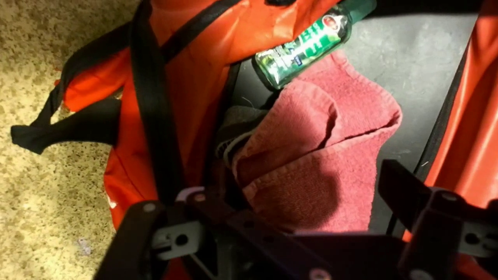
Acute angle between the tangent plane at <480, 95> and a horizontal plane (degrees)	70
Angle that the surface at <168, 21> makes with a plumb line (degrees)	53
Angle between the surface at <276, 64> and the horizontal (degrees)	10
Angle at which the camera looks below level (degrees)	82
